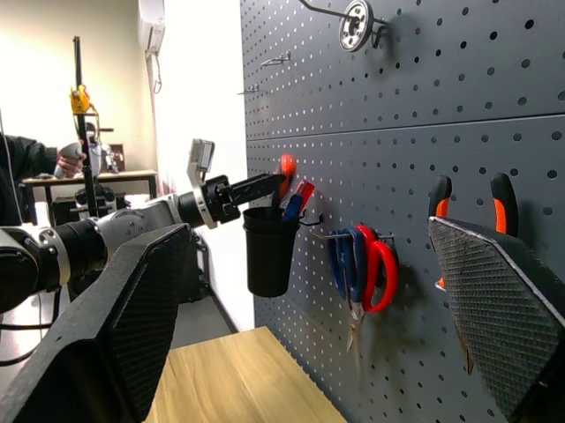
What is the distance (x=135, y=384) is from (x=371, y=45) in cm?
37.6

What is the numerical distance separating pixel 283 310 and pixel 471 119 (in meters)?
0.498

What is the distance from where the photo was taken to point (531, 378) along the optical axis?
6.4 centimetres

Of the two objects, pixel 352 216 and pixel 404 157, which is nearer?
pixel 404 157

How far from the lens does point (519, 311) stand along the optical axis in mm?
67

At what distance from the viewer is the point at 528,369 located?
6.4 centimetres

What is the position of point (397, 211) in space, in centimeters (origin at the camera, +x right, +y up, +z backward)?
(11.8, 0.0, -34.8)

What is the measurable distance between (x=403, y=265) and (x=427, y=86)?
170mm

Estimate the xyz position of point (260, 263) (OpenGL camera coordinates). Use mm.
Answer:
(-25, -71, -475)

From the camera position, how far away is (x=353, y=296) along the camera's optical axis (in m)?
0.356

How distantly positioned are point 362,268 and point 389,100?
0.553 ft

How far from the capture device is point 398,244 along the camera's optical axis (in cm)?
35.3

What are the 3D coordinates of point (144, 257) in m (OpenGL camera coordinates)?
(-0.029, -0.010, -0.074)

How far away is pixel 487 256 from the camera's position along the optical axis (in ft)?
0.250

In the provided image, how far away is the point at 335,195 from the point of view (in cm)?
44.8

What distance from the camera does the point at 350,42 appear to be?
34.9 cm

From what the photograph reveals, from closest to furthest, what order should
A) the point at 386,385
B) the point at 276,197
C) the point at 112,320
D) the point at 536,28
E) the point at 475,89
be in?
the point at 112,320
the point at 536,28
the point at 475,89
the point at 386,385
the point at 276,197

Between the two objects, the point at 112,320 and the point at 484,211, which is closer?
the point at 112,320

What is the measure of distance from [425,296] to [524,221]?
0.119 meters

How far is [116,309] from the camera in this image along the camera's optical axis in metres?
0.062

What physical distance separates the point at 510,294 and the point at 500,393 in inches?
0.88

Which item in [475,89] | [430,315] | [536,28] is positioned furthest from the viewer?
[430,315]

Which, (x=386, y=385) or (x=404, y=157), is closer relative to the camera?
(x=404, y=157)
